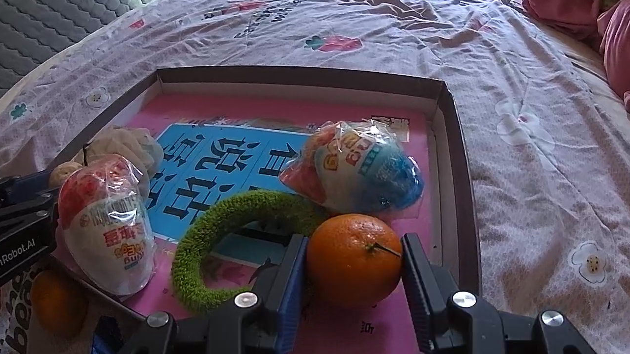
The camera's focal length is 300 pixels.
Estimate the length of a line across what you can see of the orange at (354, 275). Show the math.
True size ≈ 3.5 cm
Opposite edges: (354, 213), (354, 309)
Size in the image = 309 − 213 = 96 px
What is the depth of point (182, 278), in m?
0.114
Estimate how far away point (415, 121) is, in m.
0.237
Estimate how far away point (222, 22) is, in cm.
41.8
